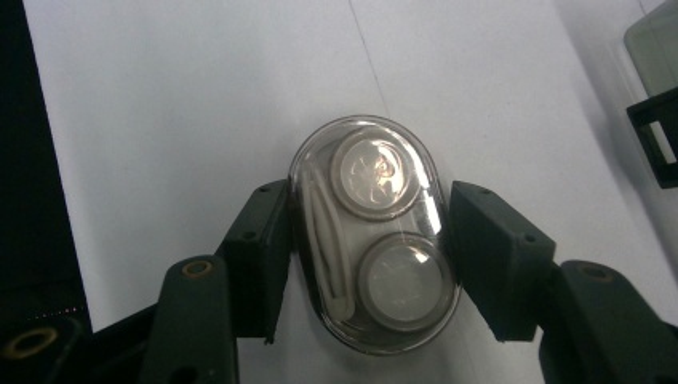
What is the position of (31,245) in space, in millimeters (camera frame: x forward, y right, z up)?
(110, -98, -17)

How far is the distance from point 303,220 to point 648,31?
126mm

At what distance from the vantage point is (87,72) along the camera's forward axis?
11.7 centimetres

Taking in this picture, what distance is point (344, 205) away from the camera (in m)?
0.081

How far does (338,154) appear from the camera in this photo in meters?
0.082

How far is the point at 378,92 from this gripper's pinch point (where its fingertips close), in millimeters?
40

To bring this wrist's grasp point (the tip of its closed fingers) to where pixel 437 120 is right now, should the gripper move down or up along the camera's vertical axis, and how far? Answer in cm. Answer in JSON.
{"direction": "up", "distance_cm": 3.0}

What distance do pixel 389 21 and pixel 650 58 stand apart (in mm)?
84

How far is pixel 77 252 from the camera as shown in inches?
4.37

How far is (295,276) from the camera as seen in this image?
0.101m

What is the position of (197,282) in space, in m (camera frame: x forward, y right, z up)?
(0.061, -0.025, -0.016)

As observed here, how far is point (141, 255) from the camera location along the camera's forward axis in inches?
4.37

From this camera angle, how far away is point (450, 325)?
0.350 ft

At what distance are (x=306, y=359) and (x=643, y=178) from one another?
0.121 m

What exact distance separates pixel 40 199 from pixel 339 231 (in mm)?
102

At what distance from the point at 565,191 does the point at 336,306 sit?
83mm

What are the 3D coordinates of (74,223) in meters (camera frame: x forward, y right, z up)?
(0.112, -0.086, -0.010)

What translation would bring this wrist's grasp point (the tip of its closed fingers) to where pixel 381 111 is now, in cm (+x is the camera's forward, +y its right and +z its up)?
(0.1, 0.5, 3.3)

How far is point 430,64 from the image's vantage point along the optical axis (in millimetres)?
115

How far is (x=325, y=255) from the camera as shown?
81 millimetres

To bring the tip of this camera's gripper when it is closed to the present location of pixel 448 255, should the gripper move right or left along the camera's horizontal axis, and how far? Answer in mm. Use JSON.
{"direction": "right", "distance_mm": 17}

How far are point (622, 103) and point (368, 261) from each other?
10.2 cm

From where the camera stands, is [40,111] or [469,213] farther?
[40,111]

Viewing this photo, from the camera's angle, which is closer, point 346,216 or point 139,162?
point 346,216

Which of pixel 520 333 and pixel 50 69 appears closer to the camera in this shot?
pixel 520 333
